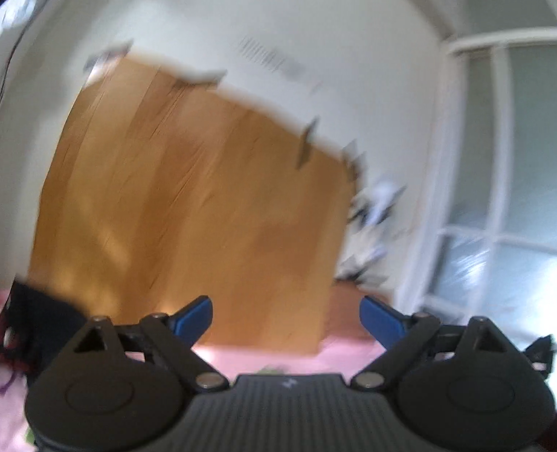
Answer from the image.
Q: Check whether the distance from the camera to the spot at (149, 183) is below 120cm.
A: yes
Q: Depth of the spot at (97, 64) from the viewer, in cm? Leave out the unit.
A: 40.7
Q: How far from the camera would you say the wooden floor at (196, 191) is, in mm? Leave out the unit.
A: 554
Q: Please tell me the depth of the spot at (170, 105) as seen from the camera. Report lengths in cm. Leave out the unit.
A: 50.1
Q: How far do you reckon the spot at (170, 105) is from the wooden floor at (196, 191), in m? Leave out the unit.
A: 0.195
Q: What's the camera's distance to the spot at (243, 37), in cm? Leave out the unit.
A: 61.5
